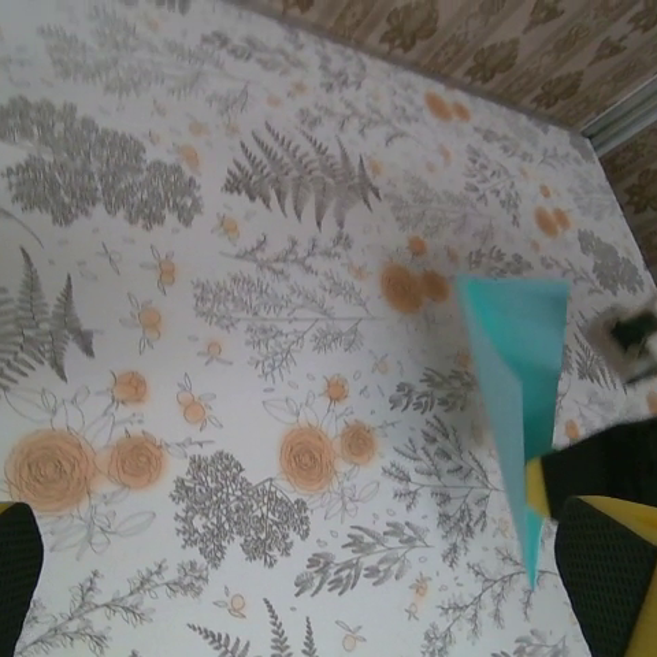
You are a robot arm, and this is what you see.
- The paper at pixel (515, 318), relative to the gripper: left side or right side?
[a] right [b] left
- [a] right
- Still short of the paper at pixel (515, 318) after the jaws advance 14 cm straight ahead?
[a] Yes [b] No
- [a] Yes
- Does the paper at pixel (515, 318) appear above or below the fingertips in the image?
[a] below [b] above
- [b] above
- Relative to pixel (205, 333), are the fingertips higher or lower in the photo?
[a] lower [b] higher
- [a] lower
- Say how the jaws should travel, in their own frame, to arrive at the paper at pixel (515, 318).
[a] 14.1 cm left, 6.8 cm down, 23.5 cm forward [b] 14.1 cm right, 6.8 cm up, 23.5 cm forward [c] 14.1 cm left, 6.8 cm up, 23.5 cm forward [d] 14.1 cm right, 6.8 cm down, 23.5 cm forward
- [d] 14.1 cm right, 6.8 cm down, 23.5 cm forward
